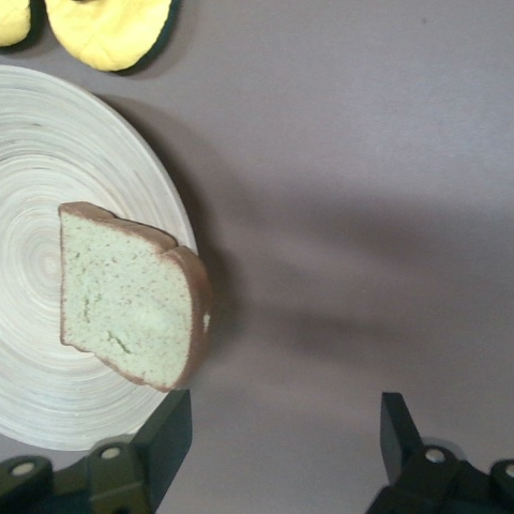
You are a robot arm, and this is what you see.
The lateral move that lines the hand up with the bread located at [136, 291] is 0.114 m left.
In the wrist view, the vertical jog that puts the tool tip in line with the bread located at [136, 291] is 0.022 m up.
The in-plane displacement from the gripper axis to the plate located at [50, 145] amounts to 0.185 m left and 0.127 m up.
